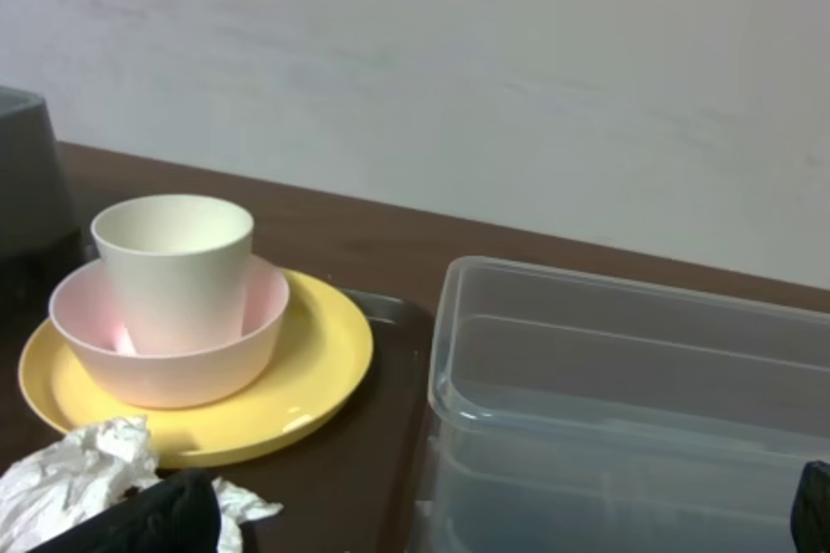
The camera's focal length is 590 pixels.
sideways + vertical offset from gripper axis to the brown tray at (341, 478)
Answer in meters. It's 0.079 m left and 0.133 m down in the gripper's frame.
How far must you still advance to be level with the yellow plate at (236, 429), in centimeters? About 18.0 cm along the axis.
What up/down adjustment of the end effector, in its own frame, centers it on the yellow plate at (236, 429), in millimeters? Move the gripper 117 mm down.
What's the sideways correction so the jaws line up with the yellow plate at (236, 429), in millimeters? Around 137 mm left.
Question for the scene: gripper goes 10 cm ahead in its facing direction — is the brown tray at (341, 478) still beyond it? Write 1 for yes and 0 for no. 1
